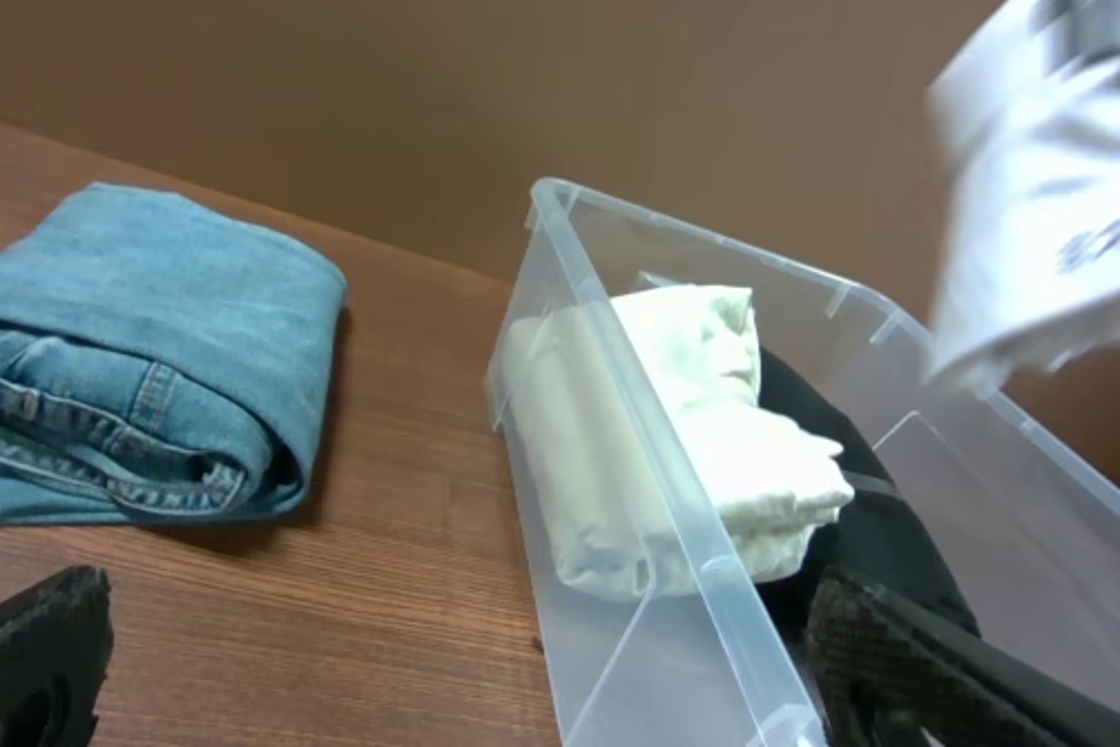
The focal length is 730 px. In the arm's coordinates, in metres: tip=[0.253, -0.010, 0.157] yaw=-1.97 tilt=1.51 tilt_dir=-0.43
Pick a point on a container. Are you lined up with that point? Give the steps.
Container: pixel (670, 661)
Going straight down, the gripper lands: below the image
Gap right in the image ≈ 0.098 m
Gap up in the image ≈ 0.075 m
Image right, in the arm's axes = (cos(yaw), sin(yaw)) = (cos(-1.97), sin(-1.97)) = (-0.389, -0.921)
Image up, in the arm's axes = (-sin(yaw), cos(yaw)) = (0.921, -0.389)
Move = gap right × image right + gap up × image up = 0.098 × (-0.389, -0.921) + 0.075 × (0.921, -0.389) = (0.031, -0.119) m
New position = tip + move = (0.253, -0.010) + (0.031, -0.119) = (0.284, -0.129) m
Distance to move = √(0.031² + (-0.119)²) = 0.123 m
Lined up (within 0.02 m)? 0.123 ≥ 0.02, so no
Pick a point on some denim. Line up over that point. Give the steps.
Denim: pixel (99, 398)
Going straight down, the gripper lands: below the image
Gap right in the image ≈ -0.106 m
Gap up in the image ≈ 0.168 m
Image right, in the arm's axes = (cos(yaw), sin(yaw)) = (cos(-1.97), sin(-1.97)) = (-0.389, -0.921)
Image up, in the arm's axes = (-sin(yaw), cos(yaw)) = (0.921, -0.389)
Move = gap right × image right + gap up × image up = -0.106 × (-0.389, -0.921) + 0.168 × (0.921, -0.389) = (0.196, 0.032) m
New position = tip + move = (0.253, -0.010) + (0.196, 0.032) = (0.449, 0.022) m
Distance to move = √(0.196² + 0.032²) = 0.199 m
Lined up to begin with (within 0.02 m)? 0.199 ≥ 0.02, so no
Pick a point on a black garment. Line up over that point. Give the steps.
Black garment: pixel (877, 542)
Going straight down, the gripper lands: below the image
Gap right in the image ≈ 0.235 m
Gap up in the image ≈ 0.175 m
Image right, in the arm's axes = (cos(yaw), sin(yaw)) = (cos(-1.97), sin(-1.97)) = (-0.389, -0.921)
Image up, in the arm's axes = (-sin(yaw), cos(yaw)) = (0.921, -0.389)
Move = gap right × image right + gap up × image up = 0.235 × (-0.389, -0.921) + 0.175 × (0.921, -0.389) = (0.070, -0.285) m
New position = tip + move = (0.253, -0.010) + (0.070, -0.285) = (0.323, -0.295) m
Distance to move = √(0.070² + (-0.285)²) = 0.293 m
Lined up to begin with (within 0.02 m)? 0.293 ≥ 0.02, so no
